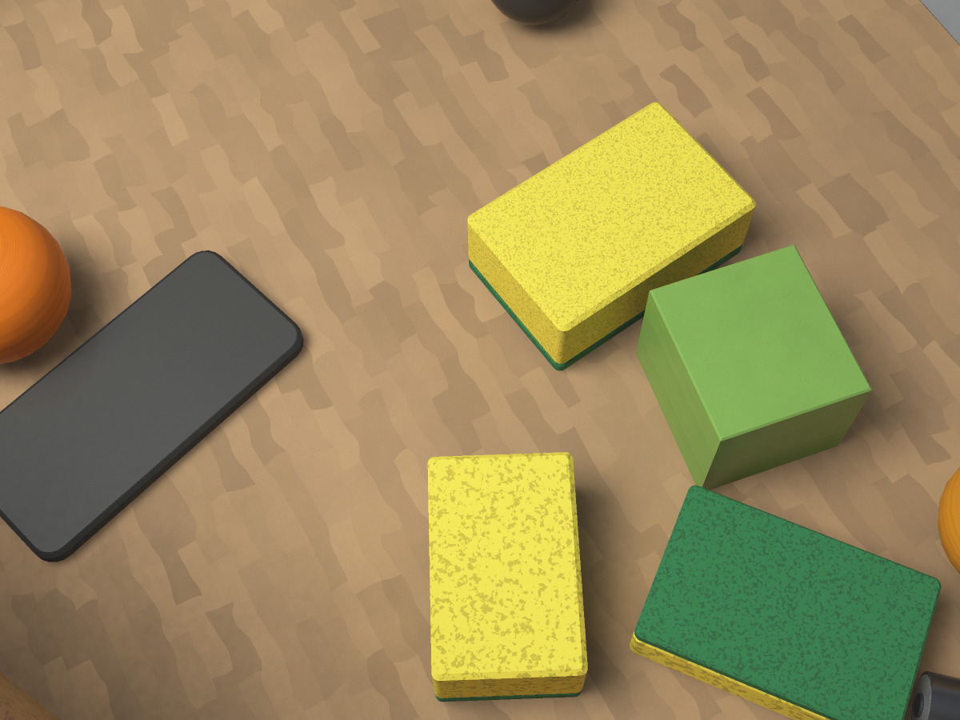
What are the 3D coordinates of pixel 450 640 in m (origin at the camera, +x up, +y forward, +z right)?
(-0.102, 0.479, -0.011)

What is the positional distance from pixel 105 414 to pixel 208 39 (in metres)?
0.207

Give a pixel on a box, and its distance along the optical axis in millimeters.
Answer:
(750, 367), 507 millimeters

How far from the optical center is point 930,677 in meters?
0.489

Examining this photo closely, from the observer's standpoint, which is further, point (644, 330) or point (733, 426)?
point (644, 330)

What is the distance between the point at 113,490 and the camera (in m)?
0.539

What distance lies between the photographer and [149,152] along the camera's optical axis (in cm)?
62.2

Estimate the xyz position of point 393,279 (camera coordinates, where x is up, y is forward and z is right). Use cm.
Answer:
(3.6, 59.1, -3.9)

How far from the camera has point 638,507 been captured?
1.779 ft

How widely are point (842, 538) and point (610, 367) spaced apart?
0.119 meters

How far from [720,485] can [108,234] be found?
29.5 cm

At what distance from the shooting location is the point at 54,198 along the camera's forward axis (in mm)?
611

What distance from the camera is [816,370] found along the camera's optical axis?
506 millimetres

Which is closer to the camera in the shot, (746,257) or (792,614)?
(792,614)

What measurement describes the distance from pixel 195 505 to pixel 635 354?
0.646 ft

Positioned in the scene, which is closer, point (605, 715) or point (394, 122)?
point (605, 715)

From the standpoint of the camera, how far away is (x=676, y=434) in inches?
21.66

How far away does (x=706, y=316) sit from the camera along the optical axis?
517mm
